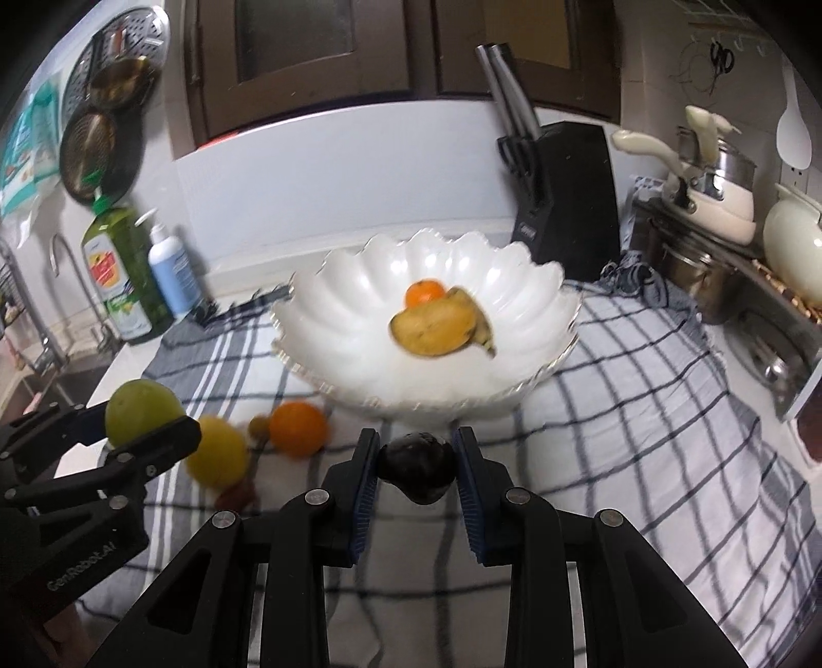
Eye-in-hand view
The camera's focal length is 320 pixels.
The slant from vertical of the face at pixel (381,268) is 38°.
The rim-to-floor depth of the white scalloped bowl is 6.3 cm.
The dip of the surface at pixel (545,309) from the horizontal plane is 58°.
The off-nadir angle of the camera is 53°.
